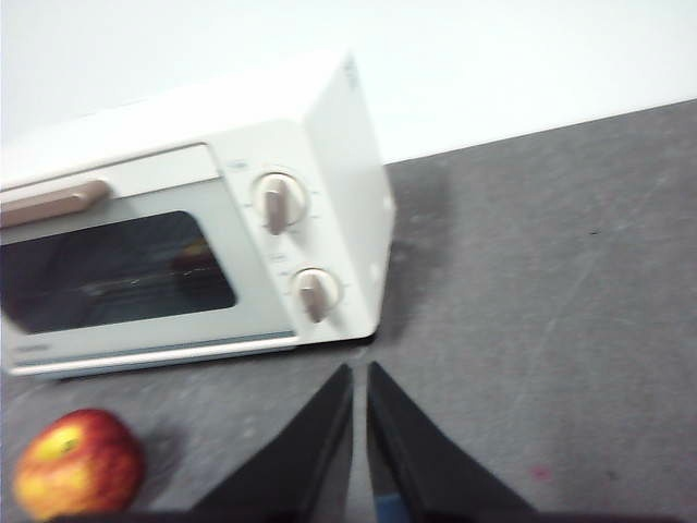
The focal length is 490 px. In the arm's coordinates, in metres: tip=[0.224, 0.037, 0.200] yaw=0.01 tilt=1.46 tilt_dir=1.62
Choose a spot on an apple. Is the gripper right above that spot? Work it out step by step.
Apple: at (80, 463)
Going straight down, the gripper lands: below the image
Gap right in the image ≈ -0.216 m
Gap up in the image ≈ 0.114 m
Image right, in the arm's axes = (cos(yaw), sin(yaw)) = (cos(0.01), sin(0.01)) = (1.000, 0.010)
Image up, in the arm's axes = (-sin(yaw), cos(yaw)) = (-0.010, 1.000)
Move = gap right × image right + gap up × image up = -0.216 × (1.000, 0.010) + 0.114 × (-0.010, 1.000) = (-0.217, 0.112) m
Goal = tip + move = (0.224, 0.037) + (-0.217, 0.112) = (0.007, 0.149) m
Distance to move = √((-0.217)² + 0.112²) = 0.244 m
Lined up (within 0.02 m)? 0.244 ≥ 0.02, so no
